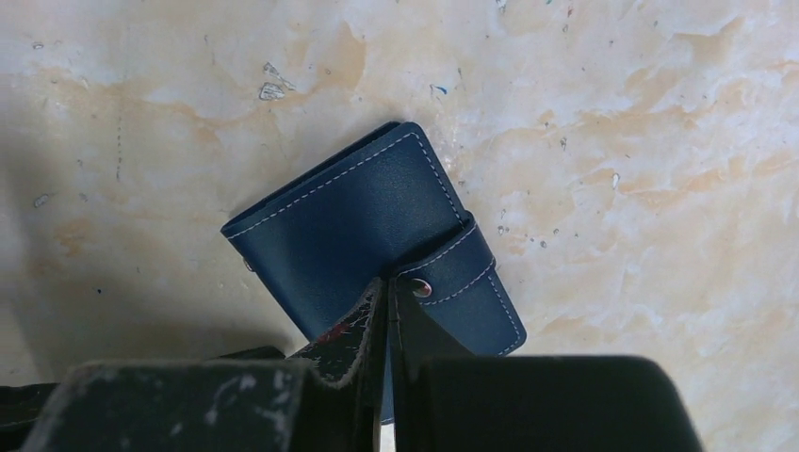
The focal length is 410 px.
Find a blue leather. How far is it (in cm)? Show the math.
Pixel: (367, 220)
Edges: (299, 327), (474, 222)
Apparent span = √((474 − 299)² + (327 − 222)²) = 204 px
Real span ≈ 7.8 cm
Depth = focal length × real span / apparent span = 410 × 7.8 / 204 = 15.7 cm
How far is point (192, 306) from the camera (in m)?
0.157
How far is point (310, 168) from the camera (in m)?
0.147
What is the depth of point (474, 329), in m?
0.165
